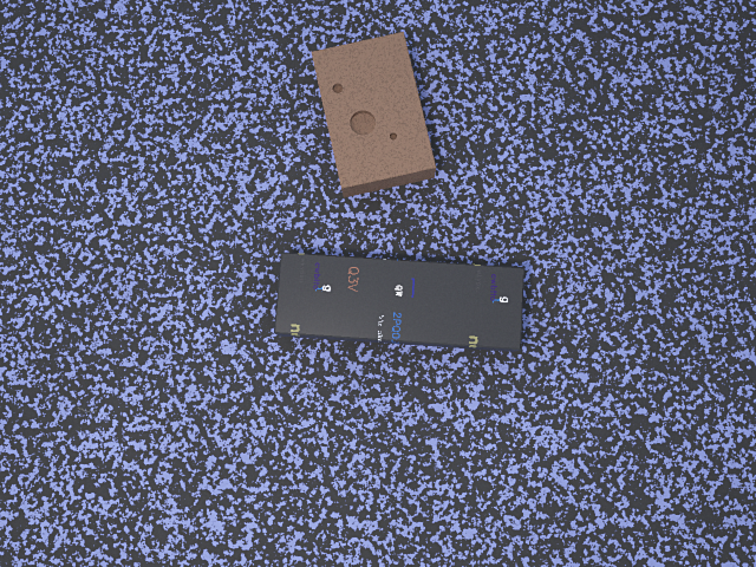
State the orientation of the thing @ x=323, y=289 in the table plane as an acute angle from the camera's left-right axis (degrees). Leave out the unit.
4

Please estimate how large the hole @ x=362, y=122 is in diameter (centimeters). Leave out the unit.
1.5

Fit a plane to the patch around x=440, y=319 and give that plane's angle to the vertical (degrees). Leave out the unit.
90

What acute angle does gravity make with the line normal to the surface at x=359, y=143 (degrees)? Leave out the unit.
0

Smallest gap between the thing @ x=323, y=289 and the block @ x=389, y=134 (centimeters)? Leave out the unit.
3.9

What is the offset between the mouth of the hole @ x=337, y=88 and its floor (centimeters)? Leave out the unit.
0.4

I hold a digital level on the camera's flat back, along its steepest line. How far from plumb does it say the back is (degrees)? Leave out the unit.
82

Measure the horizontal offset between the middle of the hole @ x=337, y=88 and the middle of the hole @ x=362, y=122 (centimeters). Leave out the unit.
2.5

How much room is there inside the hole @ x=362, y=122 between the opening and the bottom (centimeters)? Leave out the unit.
0.4

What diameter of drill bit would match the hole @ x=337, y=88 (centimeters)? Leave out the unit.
0.6

